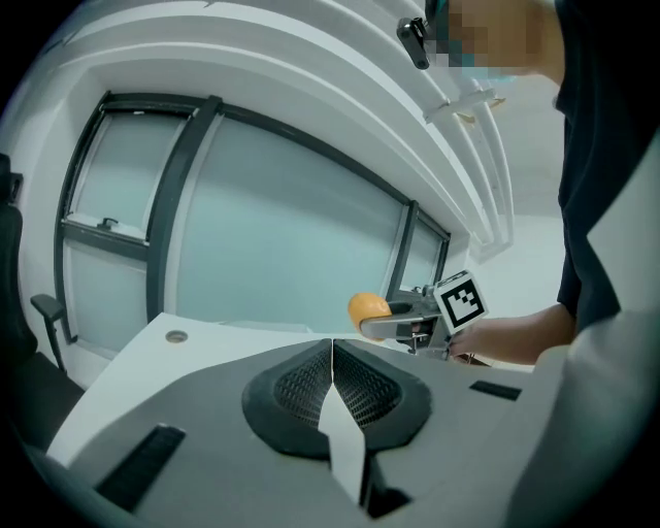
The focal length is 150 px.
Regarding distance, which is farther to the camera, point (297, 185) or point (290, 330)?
point (290, 330)

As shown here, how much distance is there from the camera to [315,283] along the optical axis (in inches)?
42.85

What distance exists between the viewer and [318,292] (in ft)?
3.65

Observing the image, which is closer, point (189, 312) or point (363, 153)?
point (189, 312)

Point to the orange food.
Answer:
(368,306)

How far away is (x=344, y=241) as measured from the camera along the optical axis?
114.4 cm

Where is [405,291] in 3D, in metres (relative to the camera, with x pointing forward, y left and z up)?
(1.522, -0.776, -0.298)

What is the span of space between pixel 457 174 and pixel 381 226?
83.1 cm

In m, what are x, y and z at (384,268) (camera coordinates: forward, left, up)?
(1.389, -0.485, -0.054)

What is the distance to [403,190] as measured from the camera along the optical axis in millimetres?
1210

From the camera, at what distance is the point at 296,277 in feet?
3.34

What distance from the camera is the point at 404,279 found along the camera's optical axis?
1.55m

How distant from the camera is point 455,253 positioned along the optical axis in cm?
170.9

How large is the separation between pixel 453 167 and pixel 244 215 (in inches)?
62.12

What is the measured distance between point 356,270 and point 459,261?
1473 mm

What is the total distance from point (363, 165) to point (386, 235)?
61.8cm

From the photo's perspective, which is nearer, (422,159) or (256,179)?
(256,179)

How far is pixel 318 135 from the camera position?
32.43 inches
